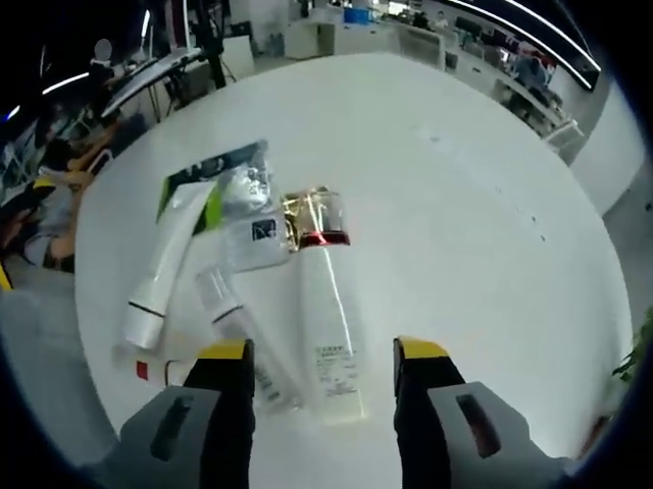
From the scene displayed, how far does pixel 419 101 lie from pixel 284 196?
1.203 ft

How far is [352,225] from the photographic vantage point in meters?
0.199

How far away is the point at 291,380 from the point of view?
0.139 meters

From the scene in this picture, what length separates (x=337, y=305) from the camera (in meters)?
0.128

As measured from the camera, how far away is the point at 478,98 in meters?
0.418

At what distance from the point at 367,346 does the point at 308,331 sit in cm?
5.8

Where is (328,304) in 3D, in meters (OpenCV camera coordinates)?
(0.003, 0.035, 0.128)

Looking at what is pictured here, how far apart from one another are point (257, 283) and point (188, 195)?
0.442 ft

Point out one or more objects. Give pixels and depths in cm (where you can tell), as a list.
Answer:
- dark flat packet [215, 167]: 23.7 cm
- clear slim tube [237, 329]
- clear sachet [254, 229]
- red-and-gold cap [325, 217]: 16.3 cm

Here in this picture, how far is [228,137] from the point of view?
0.905 ft

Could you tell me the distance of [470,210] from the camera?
0.685ft

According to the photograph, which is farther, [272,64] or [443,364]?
[272,64]

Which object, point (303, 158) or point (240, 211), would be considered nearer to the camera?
point (240, 211)

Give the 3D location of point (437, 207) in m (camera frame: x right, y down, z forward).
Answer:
(0.125, -0.042, 0.210)

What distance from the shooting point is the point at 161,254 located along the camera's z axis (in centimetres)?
16.2

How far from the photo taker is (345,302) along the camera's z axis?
13.0 cm

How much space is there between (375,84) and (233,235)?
0.446 m

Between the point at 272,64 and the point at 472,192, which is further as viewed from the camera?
the point at 272,64
